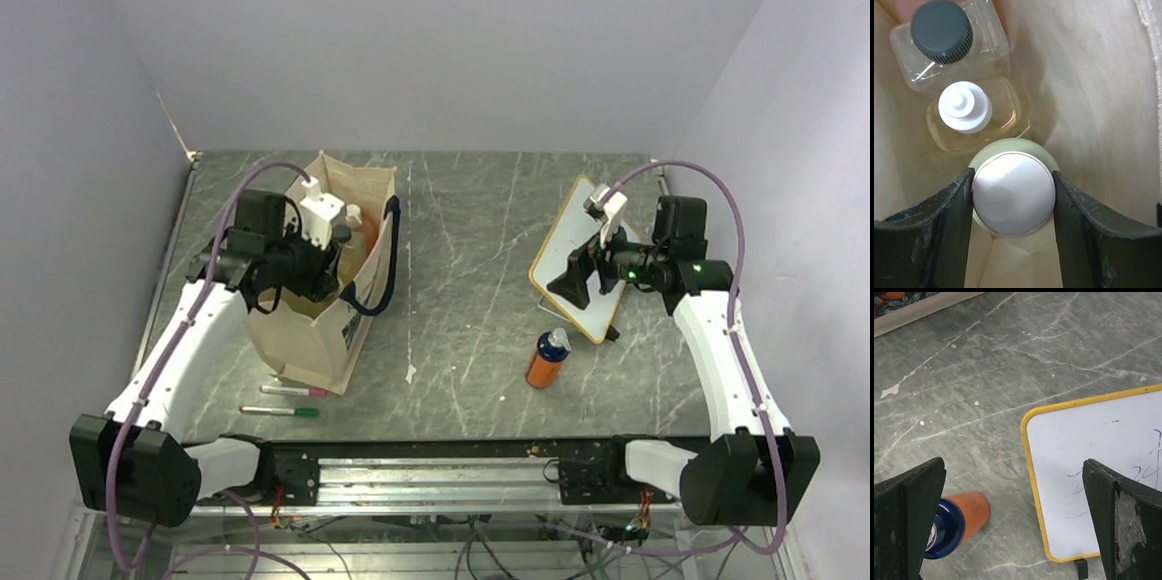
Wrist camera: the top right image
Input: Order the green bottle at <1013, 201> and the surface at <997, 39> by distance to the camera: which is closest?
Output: green bottle at <1013, 201>
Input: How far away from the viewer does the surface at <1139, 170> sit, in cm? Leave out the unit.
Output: 12.1
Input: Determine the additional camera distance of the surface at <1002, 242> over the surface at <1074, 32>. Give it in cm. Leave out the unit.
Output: 16.4
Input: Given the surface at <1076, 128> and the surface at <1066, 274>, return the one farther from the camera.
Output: surface at <1076, 128>
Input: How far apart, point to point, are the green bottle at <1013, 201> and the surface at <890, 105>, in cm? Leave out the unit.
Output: 13.2
